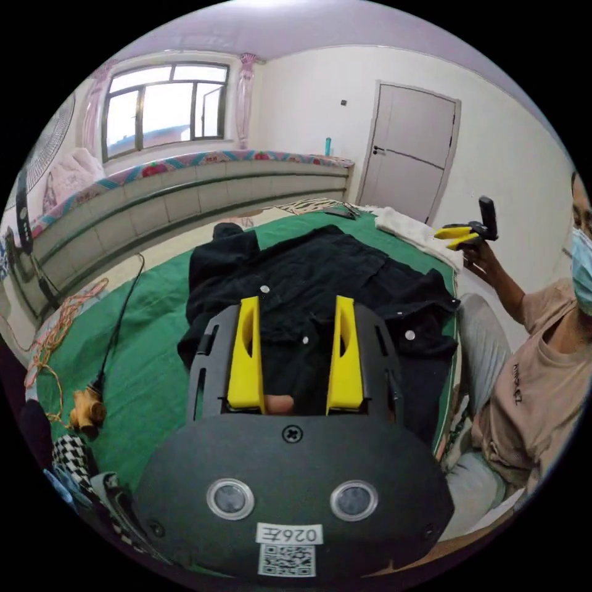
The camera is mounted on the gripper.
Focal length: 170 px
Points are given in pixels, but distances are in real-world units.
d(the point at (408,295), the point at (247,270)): 15.6 inches
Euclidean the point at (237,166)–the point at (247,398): 53.3 inches
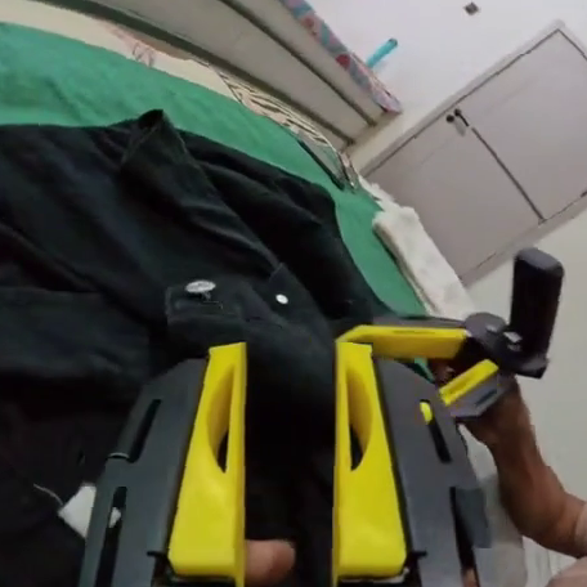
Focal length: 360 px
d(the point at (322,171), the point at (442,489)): 32.9 inches
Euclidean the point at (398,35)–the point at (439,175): 44.2 inches
